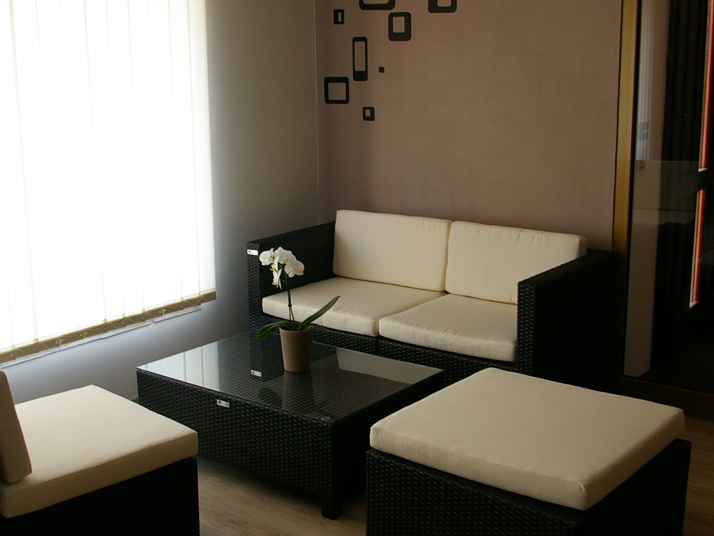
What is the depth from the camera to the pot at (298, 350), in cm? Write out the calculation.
Edge pixels: (296, 330), (296, 372)
True size across the view ~ 16.8 cm
Size in the image = 372 - 330 = 42 px
Focal length ~ 970 px
Depth = focal length * true size / size in the image = 970 * 16.8 / 42 = 388.0 cm
